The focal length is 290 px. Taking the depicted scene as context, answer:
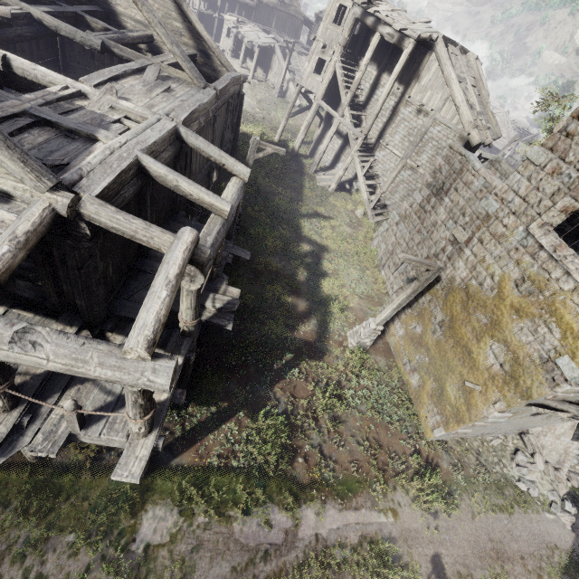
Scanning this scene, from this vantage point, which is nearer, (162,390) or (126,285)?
(162,390)

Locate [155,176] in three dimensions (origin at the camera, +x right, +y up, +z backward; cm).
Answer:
(-322, 270, -693)

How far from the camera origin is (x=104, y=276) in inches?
264

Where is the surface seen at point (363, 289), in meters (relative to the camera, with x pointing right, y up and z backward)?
(3.95, 0.02, -15.50)

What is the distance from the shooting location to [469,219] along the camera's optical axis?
10391 millimetres

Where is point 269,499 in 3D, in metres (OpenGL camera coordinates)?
(-0.56, -5.81, -7.99)

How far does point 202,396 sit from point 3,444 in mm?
4581

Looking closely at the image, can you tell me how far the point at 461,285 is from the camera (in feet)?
33.8

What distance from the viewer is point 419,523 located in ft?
28.5

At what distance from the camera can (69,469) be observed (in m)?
7.23

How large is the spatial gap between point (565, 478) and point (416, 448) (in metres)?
6.04

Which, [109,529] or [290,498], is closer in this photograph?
[109,529]

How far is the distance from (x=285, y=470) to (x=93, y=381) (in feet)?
19.7

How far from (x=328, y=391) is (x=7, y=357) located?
861cm

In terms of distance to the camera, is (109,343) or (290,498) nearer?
(109,343)

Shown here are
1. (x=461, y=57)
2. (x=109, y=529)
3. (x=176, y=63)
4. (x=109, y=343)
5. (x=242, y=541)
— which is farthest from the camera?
(x=461, y=57)

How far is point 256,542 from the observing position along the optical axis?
7289 mm

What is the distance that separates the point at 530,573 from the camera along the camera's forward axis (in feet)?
28.7

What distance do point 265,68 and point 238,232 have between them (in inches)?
1072

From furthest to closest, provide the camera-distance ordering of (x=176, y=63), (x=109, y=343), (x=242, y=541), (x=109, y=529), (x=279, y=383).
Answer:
(x=176, y=63)
(x=279, y=383)
(x=242, y=541)
(x=109, y=529)
(x=109, y=343)

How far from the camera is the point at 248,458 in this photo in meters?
8.61

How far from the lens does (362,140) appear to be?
1952 centimetres

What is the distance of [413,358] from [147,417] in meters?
10.1
